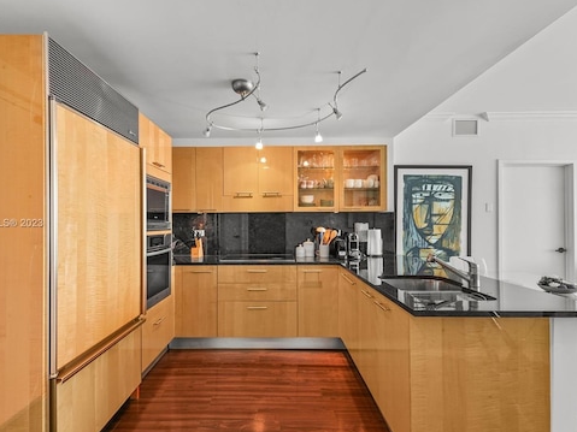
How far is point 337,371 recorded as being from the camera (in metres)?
3.28

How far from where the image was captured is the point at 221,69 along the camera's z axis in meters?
2.42

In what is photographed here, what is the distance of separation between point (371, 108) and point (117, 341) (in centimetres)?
266

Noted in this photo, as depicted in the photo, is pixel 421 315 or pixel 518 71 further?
pixel 518 71

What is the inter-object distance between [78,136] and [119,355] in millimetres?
1324

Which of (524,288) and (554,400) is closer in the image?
(554,400)

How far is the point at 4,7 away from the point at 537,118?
504cm

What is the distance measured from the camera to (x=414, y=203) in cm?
449

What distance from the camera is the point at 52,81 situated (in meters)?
1.61

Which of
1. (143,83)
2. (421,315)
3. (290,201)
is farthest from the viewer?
(290,201)

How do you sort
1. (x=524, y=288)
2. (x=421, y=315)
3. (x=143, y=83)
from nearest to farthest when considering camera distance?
(x=421, y=315) < (x=524, y=288) < (x=143, y=83)

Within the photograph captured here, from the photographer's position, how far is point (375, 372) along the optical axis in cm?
236

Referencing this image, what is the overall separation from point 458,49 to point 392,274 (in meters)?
1.48

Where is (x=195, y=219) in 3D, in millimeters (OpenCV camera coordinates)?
(-1123, 47, 4484)

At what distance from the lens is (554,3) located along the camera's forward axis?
175cm

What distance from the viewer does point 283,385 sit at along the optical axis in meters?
2.96

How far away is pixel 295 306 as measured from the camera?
12.4ft

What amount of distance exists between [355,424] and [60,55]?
2.62 meters

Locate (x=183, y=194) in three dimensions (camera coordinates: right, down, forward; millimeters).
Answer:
(-1193, -242, 4218)

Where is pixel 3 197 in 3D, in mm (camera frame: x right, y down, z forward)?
(-1209, -75, 1545)

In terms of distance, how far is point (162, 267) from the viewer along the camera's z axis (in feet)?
10.4

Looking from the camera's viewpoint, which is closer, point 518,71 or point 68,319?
point 68,319

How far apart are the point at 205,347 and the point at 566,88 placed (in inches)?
172
